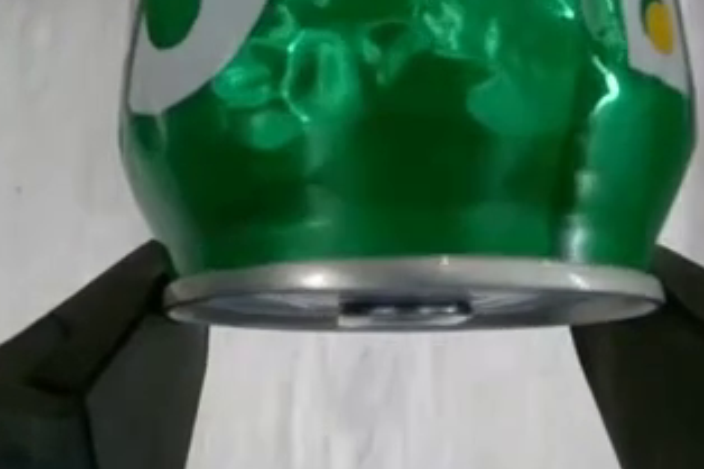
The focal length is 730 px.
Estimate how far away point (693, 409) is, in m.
0.08
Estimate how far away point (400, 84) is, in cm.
7.0
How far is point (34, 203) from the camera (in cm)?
26.8
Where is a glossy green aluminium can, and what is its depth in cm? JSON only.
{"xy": [404, 28], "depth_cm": 7.1}
